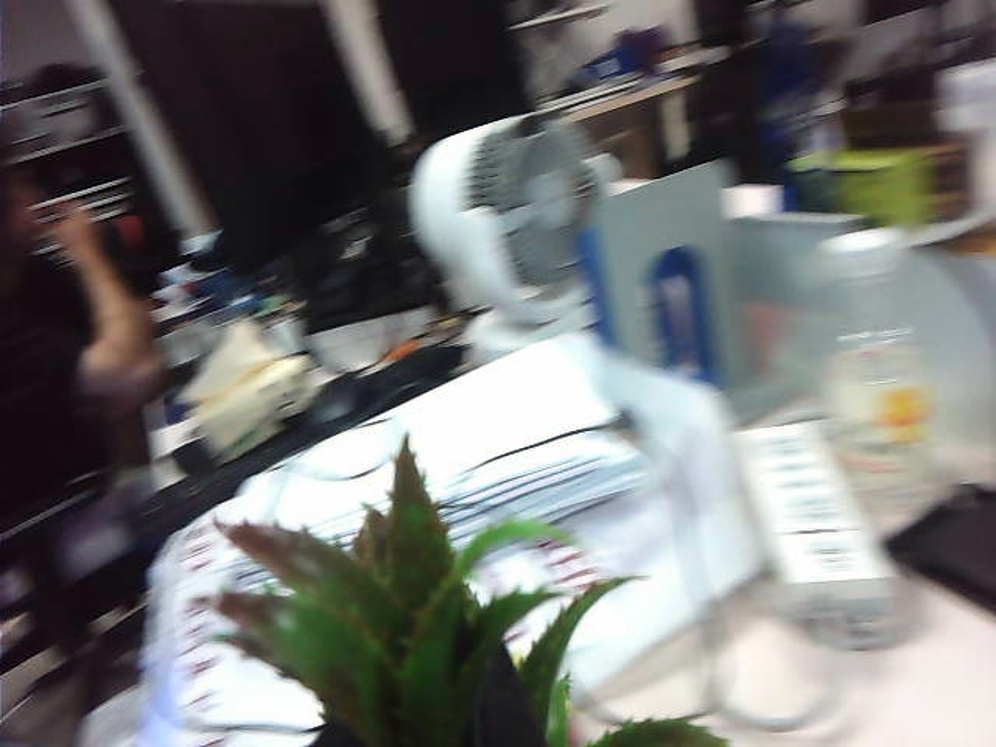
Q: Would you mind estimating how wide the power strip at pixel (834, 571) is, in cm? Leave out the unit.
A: 6.5
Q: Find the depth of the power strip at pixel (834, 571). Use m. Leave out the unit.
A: 0.426
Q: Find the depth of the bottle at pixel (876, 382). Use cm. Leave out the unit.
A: 48.6
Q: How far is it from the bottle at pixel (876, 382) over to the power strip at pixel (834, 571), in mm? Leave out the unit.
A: 140
